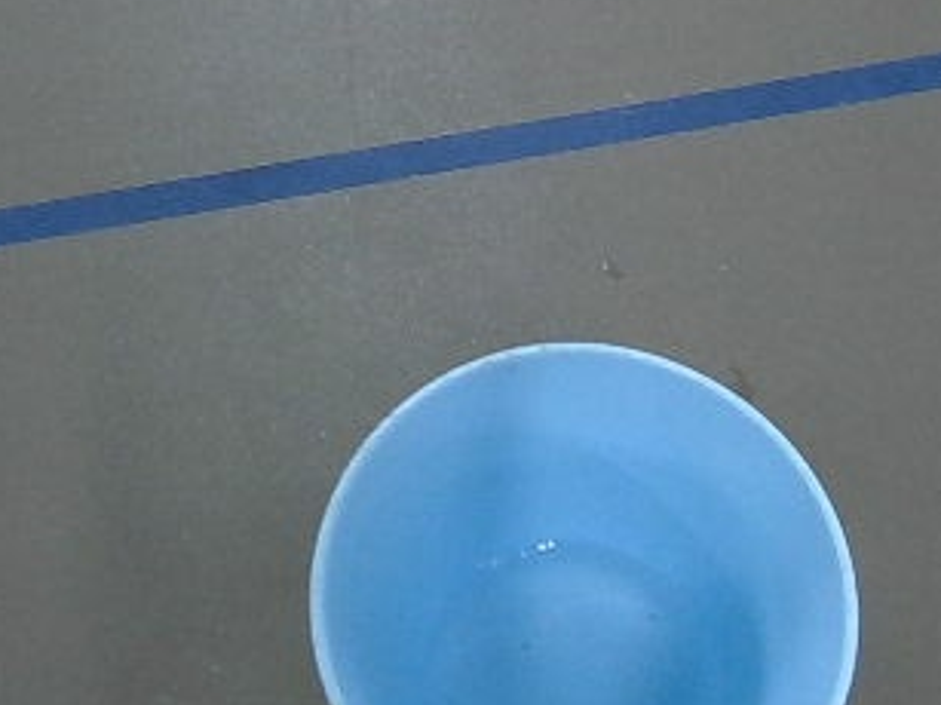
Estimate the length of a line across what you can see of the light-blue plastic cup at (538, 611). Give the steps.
Real size ≈ 7.7 cm
Edge pixels: (314, 611), (856, 611)
Size in pixels = 856 - 314 = 542 px
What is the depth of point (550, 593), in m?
0.278
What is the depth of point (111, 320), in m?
0.319
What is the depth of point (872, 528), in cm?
29.3
